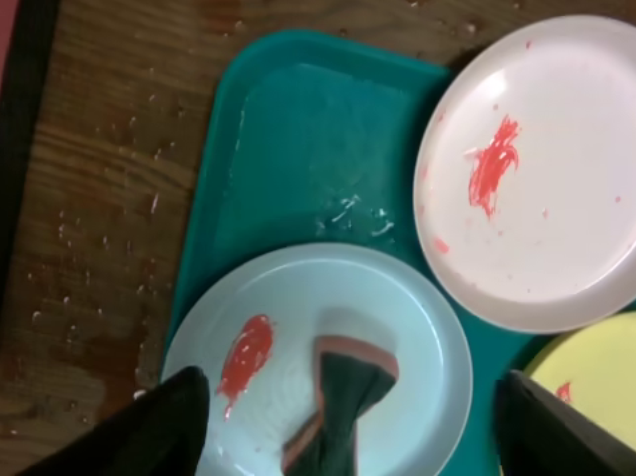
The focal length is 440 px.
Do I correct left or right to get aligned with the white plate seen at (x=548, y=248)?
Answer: Right.
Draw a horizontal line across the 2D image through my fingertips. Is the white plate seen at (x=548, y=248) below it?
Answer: No.
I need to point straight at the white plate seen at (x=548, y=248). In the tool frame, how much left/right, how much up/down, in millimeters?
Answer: Right 130 millimeters and down 61 millimeters.
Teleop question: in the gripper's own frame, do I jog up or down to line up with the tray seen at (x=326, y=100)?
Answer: Up.
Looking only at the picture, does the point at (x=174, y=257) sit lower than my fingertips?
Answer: No.
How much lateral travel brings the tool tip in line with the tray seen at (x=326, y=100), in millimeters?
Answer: Left 15 millimeters.
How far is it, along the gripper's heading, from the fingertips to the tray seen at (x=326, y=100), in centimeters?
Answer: 19.5 centimeters.
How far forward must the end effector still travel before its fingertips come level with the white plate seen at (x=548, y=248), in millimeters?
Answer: 184 millimeters.
